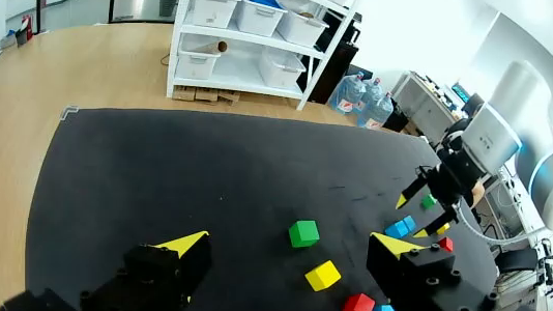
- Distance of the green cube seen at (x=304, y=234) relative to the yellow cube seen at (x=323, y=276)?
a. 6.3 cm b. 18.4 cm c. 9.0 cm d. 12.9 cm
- a
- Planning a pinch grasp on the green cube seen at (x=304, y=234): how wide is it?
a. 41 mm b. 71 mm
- a
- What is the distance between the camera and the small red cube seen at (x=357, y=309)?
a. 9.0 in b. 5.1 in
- a
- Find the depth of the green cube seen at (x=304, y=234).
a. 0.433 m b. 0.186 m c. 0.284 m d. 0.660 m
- c
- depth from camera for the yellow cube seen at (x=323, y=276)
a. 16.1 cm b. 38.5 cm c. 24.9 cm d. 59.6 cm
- c
